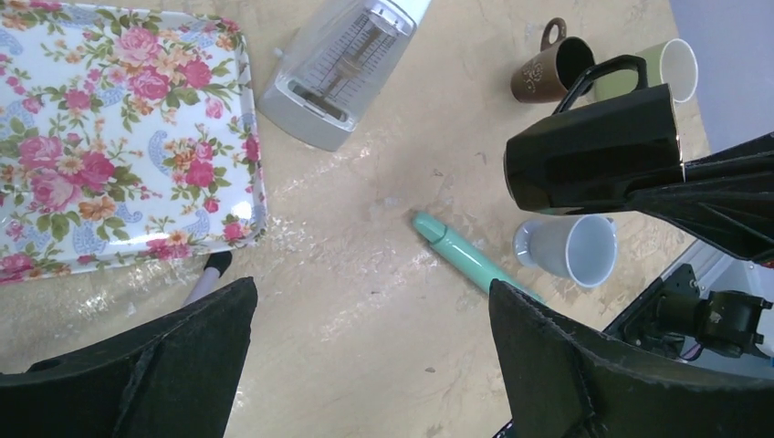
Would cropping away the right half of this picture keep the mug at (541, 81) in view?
no
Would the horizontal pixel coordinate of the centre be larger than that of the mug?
no
